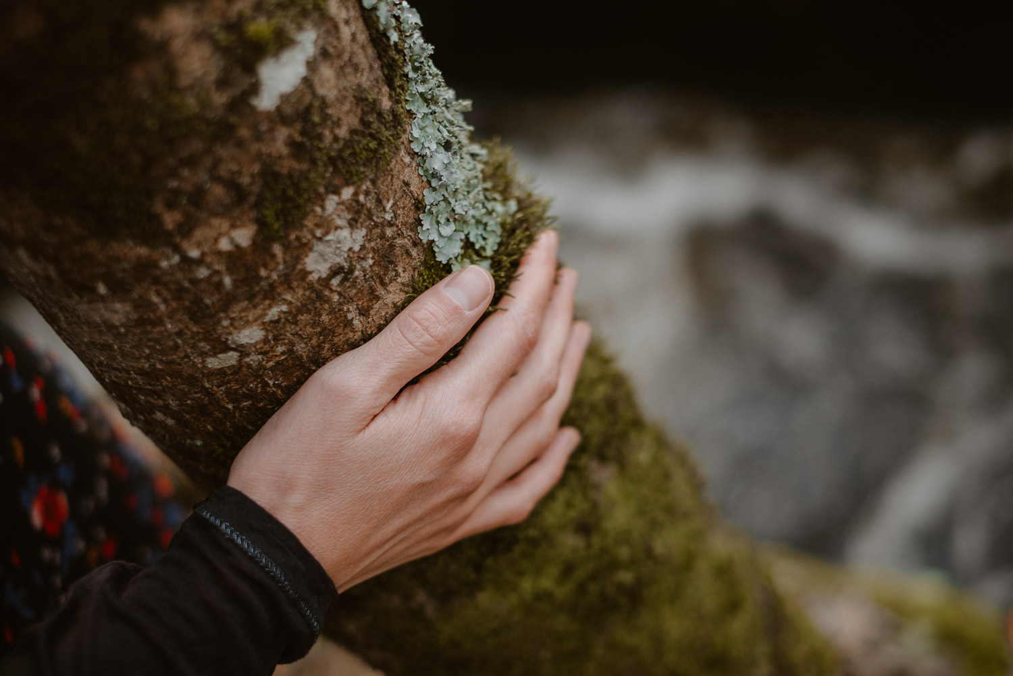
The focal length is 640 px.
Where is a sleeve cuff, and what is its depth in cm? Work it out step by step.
Pixel: (273, 556)
Endpoints: (216, 491), (325, 618)
Size in pixels = √((325 - 216)² + (618 - 491)²) = 167 px
Actual size ≈ 6.8 cm
Distance from the camera = focal length · actual size / size in pixels = 640 · 6.8 / 167 = 26.1 cm
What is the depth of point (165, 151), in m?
0.216
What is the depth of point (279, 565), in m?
0.254
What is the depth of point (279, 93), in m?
0.228
